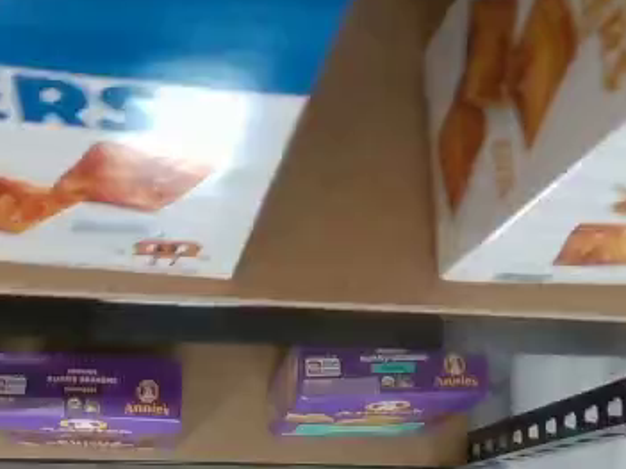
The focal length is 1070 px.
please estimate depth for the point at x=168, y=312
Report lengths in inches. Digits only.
13.1
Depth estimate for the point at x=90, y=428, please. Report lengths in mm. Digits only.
791
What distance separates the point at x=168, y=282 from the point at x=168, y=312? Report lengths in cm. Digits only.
2.4
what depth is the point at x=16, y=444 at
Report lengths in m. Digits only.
0.939
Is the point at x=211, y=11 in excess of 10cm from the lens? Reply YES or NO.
YES.
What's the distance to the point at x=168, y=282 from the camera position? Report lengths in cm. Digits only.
31.1
